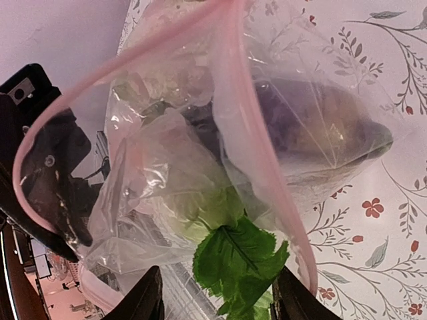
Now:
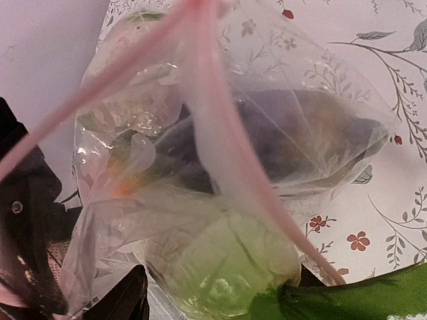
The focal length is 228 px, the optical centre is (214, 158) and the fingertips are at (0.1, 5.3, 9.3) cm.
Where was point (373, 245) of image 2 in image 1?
[386, 212]
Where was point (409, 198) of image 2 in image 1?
[421, 167]
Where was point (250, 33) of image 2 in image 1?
[273, 13]
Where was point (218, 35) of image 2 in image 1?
[244, 18]
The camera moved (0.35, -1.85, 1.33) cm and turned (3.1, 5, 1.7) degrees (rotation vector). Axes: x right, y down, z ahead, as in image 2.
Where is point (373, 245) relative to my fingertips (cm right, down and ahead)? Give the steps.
Match in image 1: (386, 212)
Lens distortion: too large to triangulate
Depth by eye ≈ 12.8 cm
Right of the camera ≈ 11.4 cm
Down from the camera ≈ 6.2 cm
Offset = (right, down, depth) - fingertips = (11.4, 6.2, 12.8) - (0.1, 5.3, 9.3) = (11.3, 0.9, 3.5) cm
Between the fingers? no
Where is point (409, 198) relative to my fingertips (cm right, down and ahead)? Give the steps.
Match in image 1: (421, 167)
Lens distortion: too large to triangulate
Depth by eye ≈ 11.0 cm
Right of the camera ≈ 12.9 cm
Down from the camera ≈ 2.6 cm
Offset = (right, down, depth) - fingertips = (12.9, 2.6, 11.0) - (0.1, 5.3, 9.3) = (12.8, -2.7, 1.7) cm
Between the fingers? no
